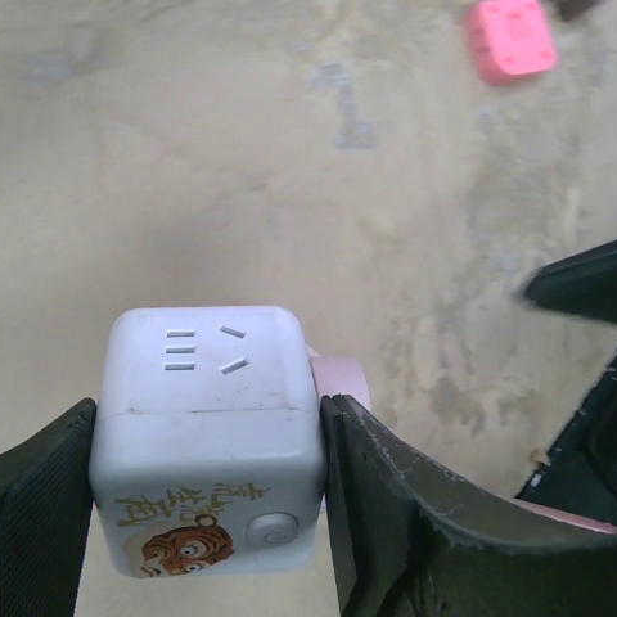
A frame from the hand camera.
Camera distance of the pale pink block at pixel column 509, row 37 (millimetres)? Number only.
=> 375
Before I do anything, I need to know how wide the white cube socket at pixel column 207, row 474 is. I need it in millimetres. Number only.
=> 53
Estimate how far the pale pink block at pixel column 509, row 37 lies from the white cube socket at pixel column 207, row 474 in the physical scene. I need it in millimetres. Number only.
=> 385
